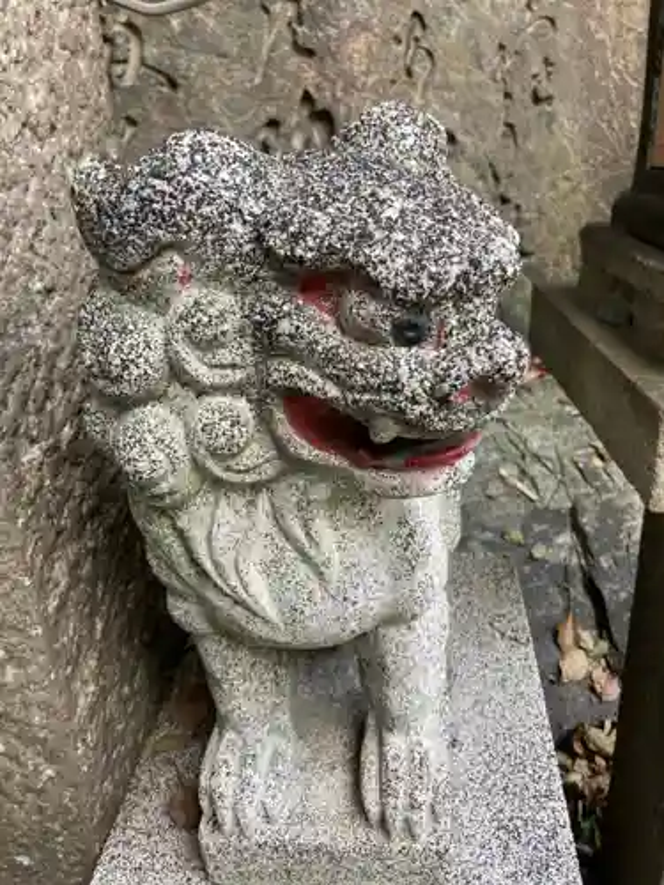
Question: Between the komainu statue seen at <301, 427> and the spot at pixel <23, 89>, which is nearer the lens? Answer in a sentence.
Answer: Of the spot at pixel <23, 89> and the komainu statue seen at <301, 427>, the camera is closer to the komainu statue seen at <301, 427>.

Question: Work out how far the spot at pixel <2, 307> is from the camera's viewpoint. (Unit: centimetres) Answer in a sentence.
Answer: Seen from the camera, the spot at pixel <2, 307> lies at a depth of 111.1cm.

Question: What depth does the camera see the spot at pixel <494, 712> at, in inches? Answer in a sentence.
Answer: From the lens, the spot at pixel <494, 712> is about 51.0in away.

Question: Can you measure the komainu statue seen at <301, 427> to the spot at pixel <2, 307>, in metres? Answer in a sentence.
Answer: A straight line from the komainu statue seen at <301, 427> to the spot at pixel <2, 307> would be 0.266m long.

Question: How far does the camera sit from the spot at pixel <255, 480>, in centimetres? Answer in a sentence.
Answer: The spot at pixel <255, 480> is at a depth of 102.7cm.

